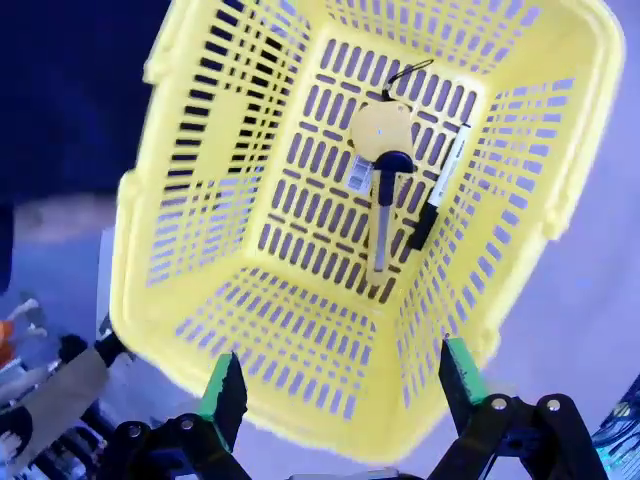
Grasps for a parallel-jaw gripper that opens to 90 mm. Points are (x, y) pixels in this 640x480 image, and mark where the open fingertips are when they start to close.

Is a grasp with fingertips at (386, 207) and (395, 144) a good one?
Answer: No

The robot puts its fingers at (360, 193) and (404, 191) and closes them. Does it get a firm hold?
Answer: Yes

